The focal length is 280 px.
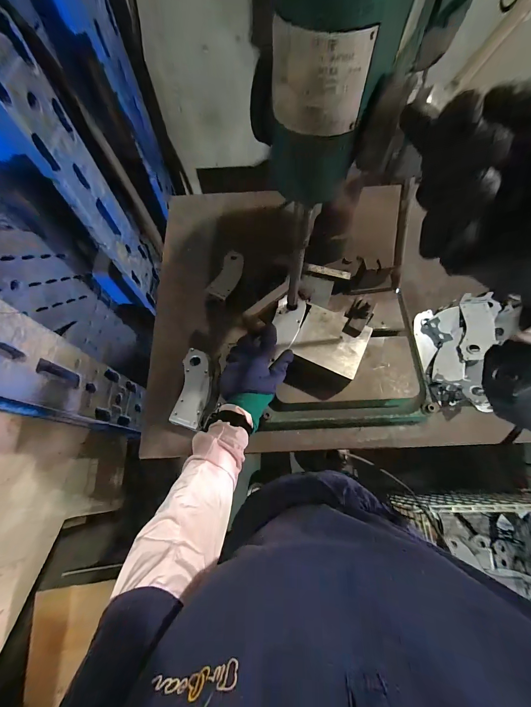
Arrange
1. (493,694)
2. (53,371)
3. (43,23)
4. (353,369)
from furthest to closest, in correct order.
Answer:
(43,23), (53,371), (353,369), (493,694)

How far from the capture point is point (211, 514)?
0.337 m

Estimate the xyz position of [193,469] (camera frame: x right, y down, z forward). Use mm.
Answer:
(-95, 152, 367)

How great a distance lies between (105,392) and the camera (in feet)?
2.356

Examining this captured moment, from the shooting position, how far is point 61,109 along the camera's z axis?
55.5 cm

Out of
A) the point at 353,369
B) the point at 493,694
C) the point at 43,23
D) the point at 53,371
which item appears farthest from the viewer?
the point at 43,23

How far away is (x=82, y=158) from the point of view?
2.037ft

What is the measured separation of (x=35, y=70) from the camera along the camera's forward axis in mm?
491

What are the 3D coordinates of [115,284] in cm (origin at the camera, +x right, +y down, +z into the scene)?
(-50.0, -23.0, 93.1)

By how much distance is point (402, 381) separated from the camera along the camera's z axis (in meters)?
0.580

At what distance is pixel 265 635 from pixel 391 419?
481 mm

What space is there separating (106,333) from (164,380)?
0.432 metres

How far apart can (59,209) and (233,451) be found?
74.1 cm

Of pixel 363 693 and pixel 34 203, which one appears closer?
pixel 363 693

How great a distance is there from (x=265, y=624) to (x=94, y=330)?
0.904 meters

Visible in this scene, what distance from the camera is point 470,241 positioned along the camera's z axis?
0.161 meters

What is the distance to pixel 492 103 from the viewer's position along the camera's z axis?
0.452ft

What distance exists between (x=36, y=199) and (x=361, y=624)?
0.907 metres

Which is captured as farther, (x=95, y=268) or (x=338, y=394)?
(x=95, y=268)

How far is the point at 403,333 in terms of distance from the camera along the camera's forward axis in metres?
0.662

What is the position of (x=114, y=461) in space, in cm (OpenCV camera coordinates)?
(-59.2, 42.5, 109.2)

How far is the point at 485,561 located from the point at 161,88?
201.5cm

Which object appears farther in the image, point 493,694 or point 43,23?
point 43,23
